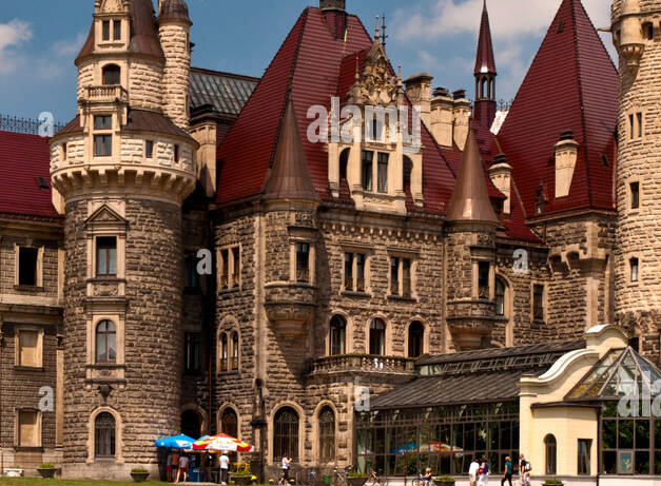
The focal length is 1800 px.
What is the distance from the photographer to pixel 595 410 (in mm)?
57347

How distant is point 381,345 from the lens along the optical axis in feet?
232

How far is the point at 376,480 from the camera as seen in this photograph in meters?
62.9

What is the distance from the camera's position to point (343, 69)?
2888 inches

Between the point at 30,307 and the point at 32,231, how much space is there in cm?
294

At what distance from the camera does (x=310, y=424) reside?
223 feet

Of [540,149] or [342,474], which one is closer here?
[342,474]

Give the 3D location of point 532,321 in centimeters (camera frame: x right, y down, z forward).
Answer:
(847, 326, 7535)

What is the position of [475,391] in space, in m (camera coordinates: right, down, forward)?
(4.96, 5.06, 61.47)

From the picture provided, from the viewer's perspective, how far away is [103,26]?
67972 mm

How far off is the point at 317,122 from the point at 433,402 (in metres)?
14.2

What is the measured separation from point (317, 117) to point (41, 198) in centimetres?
1133

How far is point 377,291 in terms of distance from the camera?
70787 millimetres

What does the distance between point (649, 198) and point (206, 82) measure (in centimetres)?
2094

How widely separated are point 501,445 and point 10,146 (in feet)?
84.7

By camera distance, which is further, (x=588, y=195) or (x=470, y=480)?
(x=588, y=195)

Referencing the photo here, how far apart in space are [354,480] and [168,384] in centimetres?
846

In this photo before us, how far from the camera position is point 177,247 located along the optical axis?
68.0 m

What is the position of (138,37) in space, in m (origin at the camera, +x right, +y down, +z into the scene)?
(-7.25, -7.76, 67.90)

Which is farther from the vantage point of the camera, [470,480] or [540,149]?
[540,149]

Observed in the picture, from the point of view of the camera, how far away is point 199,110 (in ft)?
246
